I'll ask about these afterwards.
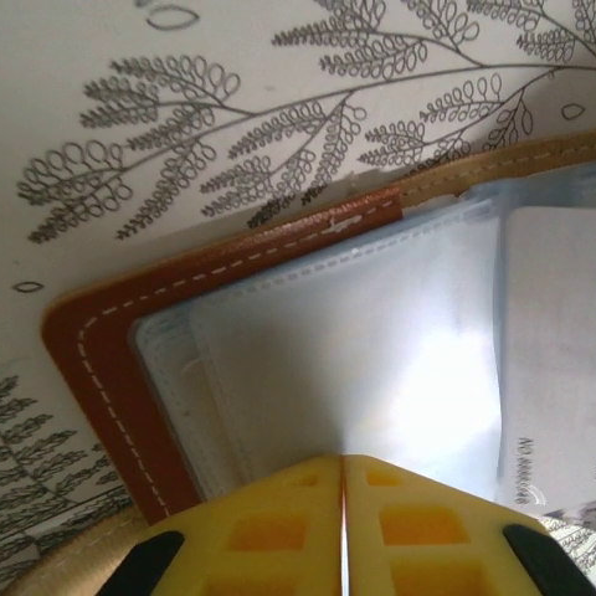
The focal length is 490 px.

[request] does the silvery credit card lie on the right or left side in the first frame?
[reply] right
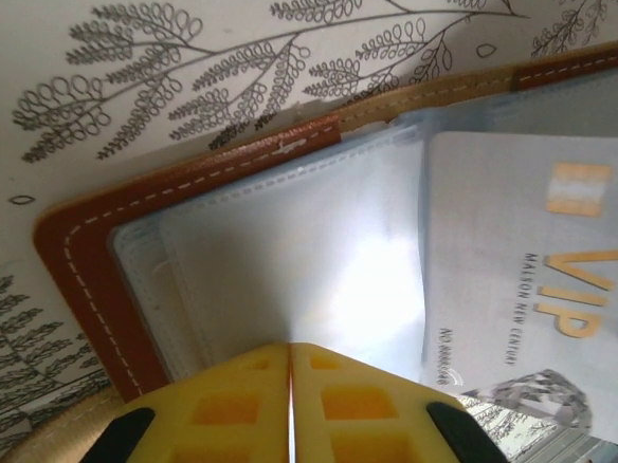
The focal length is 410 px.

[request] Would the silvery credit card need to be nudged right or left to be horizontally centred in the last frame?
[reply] left
